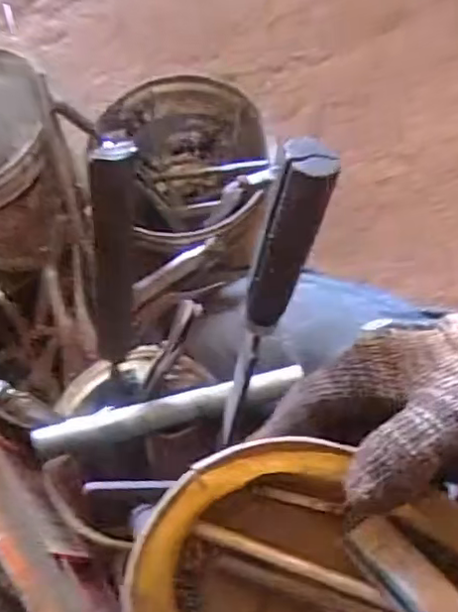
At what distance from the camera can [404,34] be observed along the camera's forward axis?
36.66 inches

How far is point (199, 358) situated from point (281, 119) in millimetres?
429

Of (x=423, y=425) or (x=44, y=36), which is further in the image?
(x=44, y=36)

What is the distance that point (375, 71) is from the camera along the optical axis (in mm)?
907

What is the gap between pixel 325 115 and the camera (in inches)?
34.21

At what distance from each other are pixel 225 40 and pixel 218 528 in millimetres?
735

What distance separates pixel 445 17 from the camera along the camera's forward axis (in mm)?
936

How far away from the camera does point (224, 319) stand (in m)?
0.572

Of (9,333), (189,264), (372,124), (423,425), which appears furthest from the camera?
(372,124)

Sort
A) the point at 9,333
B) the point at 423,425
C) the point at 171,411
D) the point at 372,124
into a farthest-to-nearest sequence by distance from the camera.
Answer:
the point at 372,124, the point at 9,333, the point at 171,411, the point at 423,425

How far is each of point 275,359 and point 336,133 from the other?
0.431 m

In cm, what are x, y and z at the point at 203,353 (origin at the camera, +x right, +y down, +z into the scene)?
(-2.4, 4.5, 57.5)

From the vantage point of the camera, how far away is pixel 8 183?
25.12 inches

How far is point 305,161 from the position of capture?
0.307 m

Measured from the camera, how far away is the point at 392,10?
92.7cm

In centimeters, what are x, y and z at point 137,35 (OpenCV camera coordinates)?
(-12.7, -36.4, 89.3)

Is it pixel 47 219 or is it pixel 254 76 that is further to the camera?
pixel 254 76

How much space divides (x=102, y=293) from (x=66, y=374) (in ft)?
0.333

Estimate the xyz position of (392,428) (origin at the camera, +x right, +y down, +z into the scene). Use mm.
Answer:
(73, 56, 277)

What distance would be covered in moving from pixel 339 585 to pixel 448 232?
585mm

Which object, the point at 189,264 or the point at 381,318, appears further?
the point at 189,264

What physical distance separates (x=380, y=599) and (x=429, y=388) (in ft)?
0.362

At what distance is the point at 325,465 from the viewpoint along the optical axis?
31.0 cm
